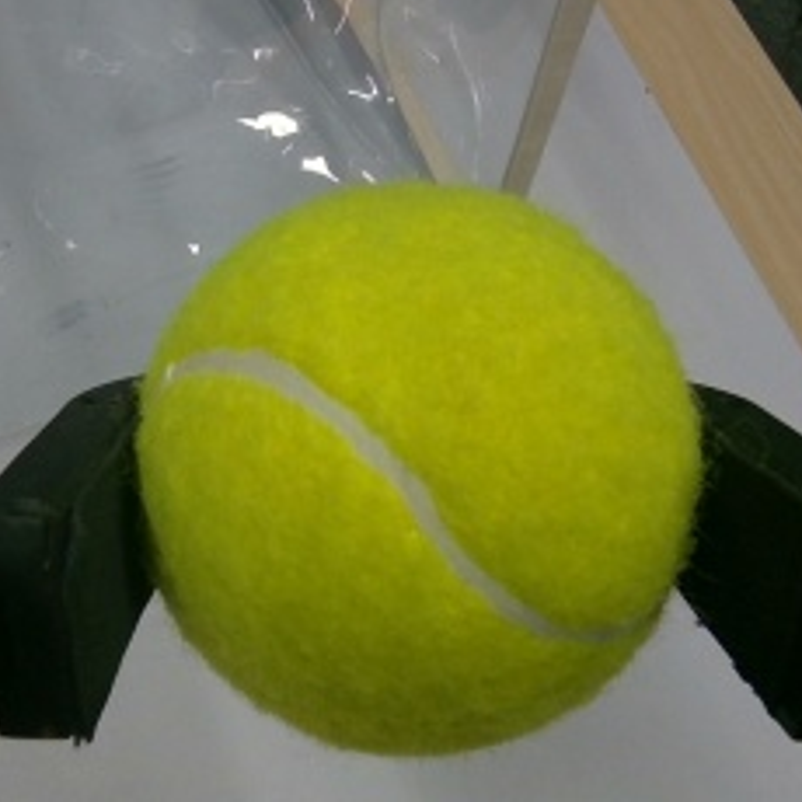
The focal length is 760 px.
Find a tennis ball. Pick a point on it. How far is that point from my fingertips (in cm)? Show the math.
Where the fingertips would meet: at (400, 427), depth ~ 11.2 cm
Tennis ball: at (420, 448), depth ~ 6.4 cm
Ahead = object depth - fingertip depth = 6.4 - 11.2 = -4.8 cm
Right of the fingertips ~ -0.2 cm
Down from the fingertips ~ -0.1 cm
Straight-line distance = sqrt(ahead**2 + right**2 + down**2) = sqrt((-4.8)**2 + (-0.2)**2 + (-0.1)**2) = 4.8 cm
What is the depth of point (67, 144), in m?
0.292
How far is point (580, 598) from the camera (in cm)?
6.7
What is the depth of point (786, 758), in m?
0.259
